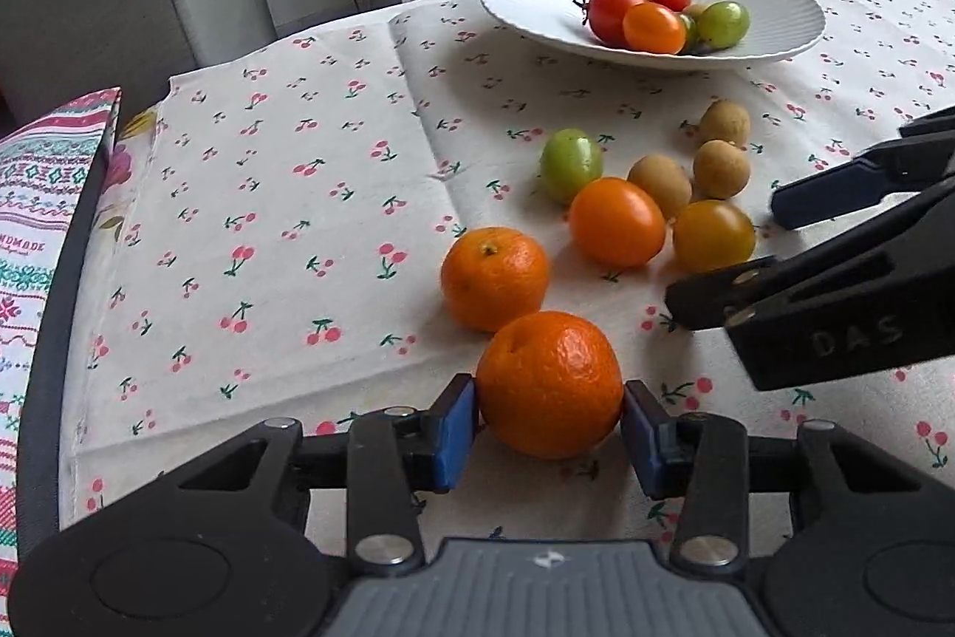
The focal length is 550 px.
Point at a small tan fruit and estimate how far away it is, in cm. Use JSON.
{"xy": [719, 165], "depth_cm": 22.2}
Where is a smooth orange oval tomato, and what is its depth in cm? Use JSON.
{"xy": [653, 29], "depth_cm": 27.1}
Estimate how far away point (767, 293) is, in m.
0.126
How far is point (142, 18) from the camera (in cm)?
29.6
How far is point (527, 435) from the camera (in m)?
0.136
